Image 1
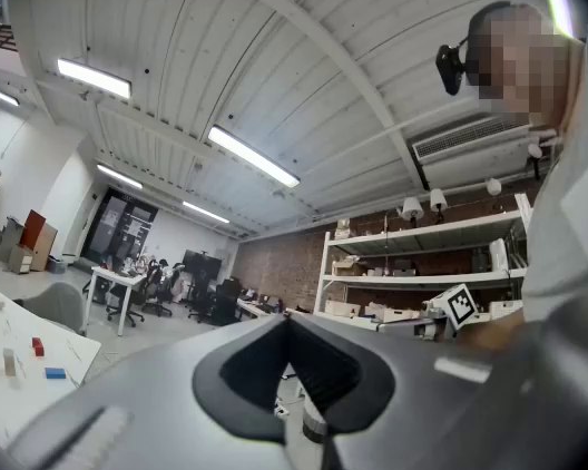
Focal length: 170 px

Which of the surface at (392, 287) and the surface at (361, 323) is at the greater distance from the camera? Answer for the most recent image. Farther: the surface at (392, 287)
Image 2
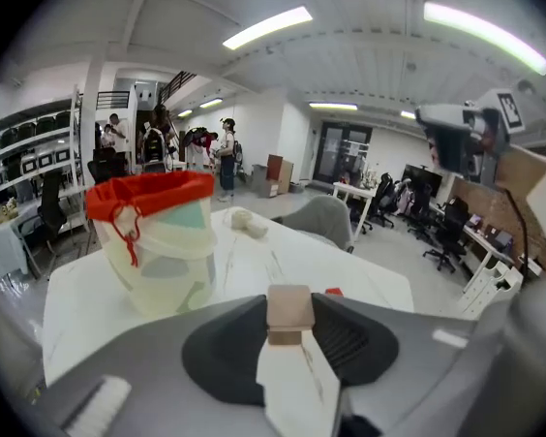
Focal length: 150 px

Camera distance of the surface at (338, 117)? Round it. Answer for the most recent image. It's roughly 4.1 m from the lens.
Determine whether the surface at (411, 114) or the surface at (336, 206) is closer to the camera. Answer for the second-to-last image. That would be the surface at (411, 114).
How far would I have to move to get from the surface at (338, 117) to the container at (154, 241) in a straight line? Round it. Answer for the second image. I'd say 5.7 m.
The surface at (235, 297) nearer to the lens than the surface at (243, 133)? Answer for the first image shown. No
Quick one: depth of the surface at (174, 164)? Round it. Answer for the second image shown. The depth is 2.2 m.
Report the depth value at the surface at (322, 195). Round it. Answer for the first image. 3.0 m or so.
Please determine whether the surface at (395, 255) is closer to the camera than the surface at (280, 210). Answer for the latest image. Yes
